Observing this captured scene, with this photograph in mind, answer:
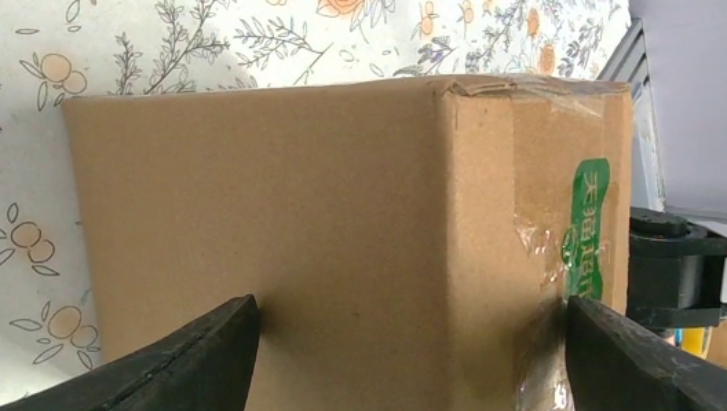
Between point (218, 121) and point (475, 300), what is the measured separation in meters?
0.085

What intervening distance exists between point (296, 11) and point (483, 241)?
0.720 feet

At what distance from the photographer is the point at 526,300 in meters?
0.128

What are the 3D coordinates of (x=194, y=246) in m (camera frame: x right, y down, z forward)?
(-0.048, 0.012, 0.177)

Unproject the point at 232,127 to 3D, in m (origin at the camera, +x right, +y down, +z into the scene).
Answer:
(-0.033, -0.020, 0.155)

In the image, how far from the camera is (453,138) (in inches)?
4.25

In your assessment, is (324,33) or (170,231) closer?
(170,231)

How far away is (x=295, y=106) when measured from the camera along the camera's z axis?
135 mm

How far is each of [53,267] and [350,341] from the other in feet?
0.496

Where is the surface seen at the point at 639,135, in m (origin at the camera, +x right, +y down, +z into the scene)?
(0.327, -0.084, 0.675)

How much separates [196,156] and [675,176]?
0.751 m

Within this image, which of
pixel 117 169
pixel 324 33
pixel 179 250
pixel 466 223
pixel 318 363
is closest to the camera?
pixel 466 223

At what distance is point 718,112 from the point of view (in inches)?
26.20

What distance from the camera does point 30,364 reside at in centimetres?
22.9

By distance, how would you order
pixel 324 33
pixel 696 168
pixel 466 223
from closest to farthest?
pixel 466 223, pixel 324 33, pixel 696 168

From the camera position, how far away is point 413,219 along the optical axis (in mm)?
114

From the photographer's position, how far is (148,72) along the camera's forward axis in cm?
25.1

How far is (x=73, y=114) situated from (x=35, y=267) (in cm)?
5.8

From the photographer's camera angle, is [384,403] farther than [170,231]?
No

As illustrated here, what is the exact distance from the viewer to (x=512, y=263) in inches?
4.87

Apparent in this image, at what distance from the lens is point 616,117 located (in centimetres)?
15.3

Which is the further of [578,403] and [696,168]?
[696,168]

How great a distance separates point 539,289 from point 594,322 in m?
0.016
